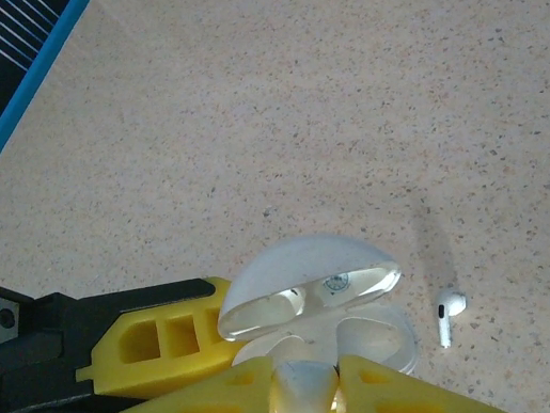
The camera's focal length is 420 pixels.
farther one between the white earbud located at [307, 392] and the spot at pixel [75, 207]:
spot at pixel [75, 207]
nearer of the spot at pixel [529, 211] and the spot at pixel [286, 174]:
spot at pixel [529, 211]
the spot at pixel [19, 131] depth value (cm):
59.5
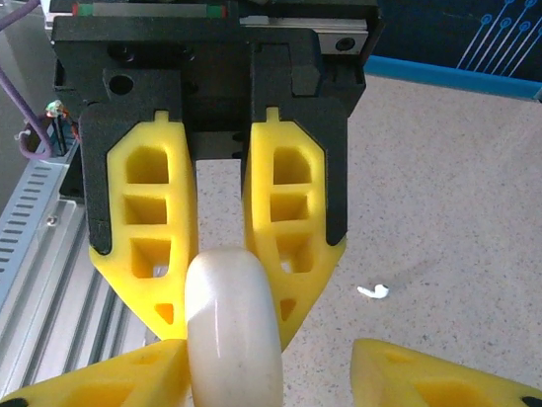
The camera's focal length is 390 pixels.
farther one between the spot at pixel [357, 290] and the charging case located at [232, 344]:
spot at pixel [357, 290]
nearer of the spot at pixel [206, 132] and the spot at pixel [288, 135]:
spot at pixel [288, 135]
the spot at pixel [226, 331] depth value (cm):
7.9
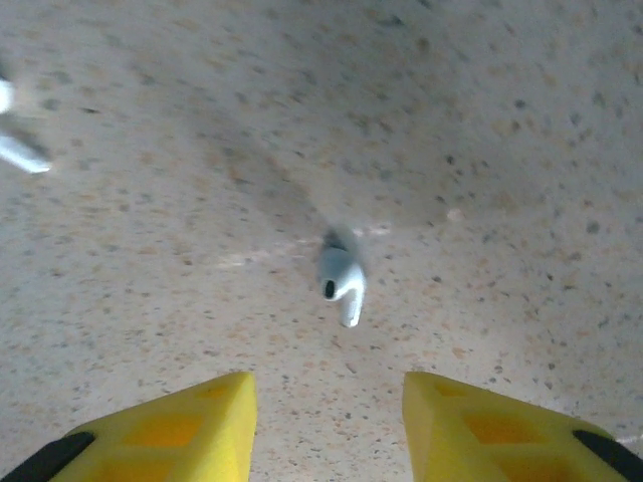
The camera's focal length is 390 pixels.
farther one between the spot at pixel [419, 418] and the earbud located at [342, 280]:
earbud located at [342, 280]
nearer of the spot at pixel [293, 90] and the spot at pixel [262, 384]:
spot at pixel [293, 90]
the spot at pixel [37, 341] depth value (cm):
16.9
